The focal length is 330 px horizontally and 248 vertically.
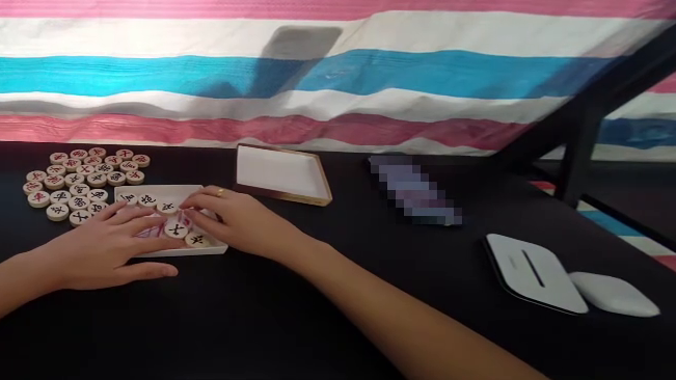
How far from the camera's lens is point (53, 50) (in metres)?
0.25

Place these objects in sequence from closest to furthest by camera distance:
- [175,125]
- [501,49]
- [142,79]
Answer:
[142,79], [175,125], [501,49]

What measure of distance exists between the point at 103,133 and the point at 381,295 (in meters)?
0.41

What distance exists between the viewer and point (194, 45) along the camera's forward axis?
32.4cm

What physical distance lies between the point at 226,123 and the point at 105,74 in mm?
209

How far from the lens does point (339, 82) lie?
0.50 meters

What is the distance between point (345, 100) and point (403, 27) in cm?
12.2

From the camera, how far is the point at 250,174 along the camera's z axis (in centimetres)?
48.5

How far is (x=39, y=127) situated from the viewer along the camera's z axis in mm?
354

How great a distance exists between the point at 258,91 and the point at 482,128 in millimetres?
399

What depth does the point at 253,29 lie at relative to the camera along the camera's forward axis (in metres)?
0.34

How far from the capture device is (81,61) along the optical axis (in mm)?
282

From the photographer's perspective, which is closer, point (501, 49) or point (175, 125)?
point (175, 125)

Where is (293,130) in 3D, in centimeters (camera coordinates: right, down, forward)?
(-5.1, -12.0, 56.2)

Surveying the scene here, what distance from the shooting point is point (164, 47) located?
30.8cm

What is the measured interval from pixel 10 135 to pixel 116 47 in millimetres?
286

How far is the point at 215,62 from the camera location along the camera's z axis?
1.193 ft

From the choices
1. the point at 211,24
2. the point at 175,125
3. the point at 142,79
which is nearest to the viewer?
the point at 211,24

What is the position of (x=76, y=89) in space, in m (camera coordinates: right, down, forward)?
(-0.284, -0.162, 0.316)

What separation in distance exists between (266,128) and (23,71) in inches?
15.06

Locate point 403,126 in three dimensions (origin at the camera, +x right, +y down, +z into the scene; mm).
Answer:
(93, -132, 647)
